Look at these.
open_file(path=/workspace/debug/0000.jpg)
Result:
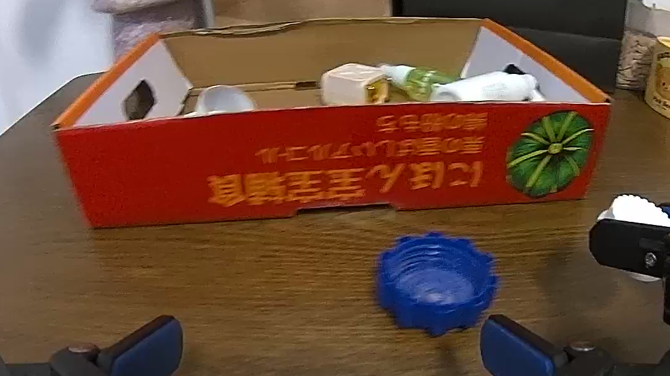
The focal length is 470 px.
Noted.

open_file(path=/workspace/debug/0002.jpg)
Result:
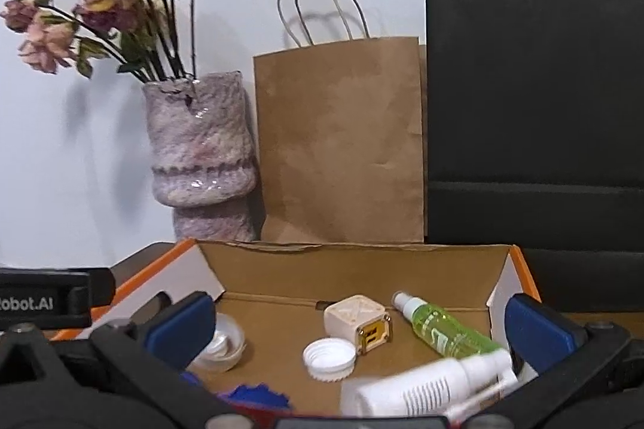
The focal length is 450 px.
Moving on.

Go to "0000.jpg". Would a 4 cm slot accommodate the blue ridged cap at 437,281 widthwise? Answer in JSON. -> {"answer": false}
